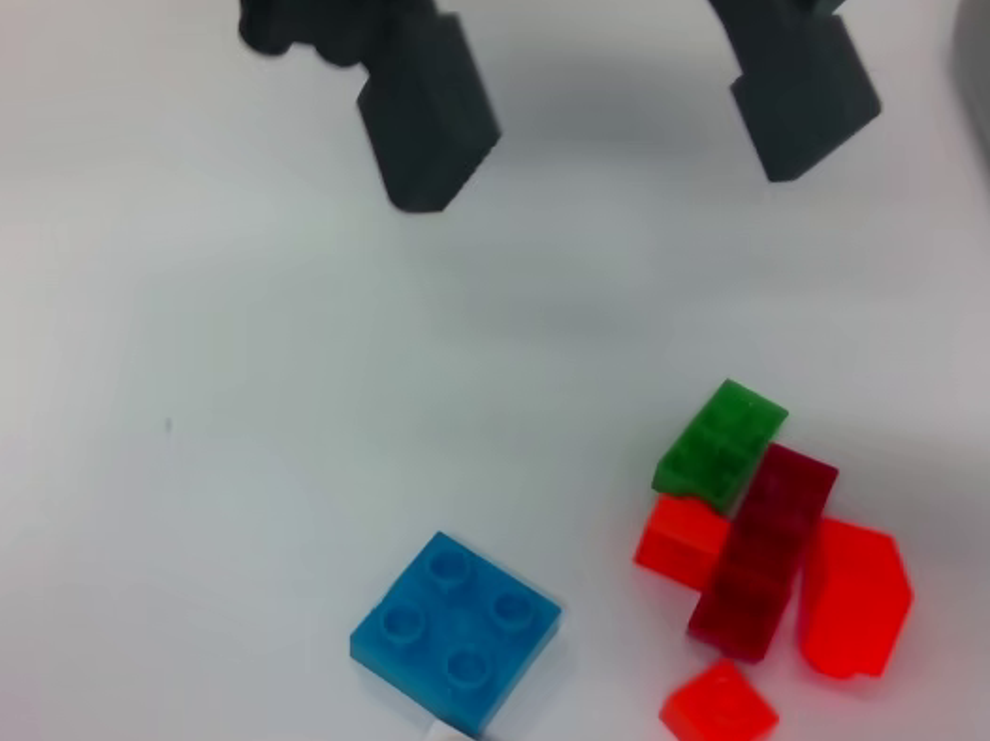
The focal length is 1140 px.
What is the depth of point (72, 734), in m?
0.225
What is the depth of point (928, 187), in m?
0.323
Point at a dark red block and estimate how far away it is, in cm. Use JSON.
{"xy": [761, 550], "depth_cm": 23.9}
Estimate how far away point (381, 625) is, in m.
0.229
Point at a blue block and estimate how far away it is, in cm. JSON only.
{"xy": [454, 629], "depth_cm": 23.0}
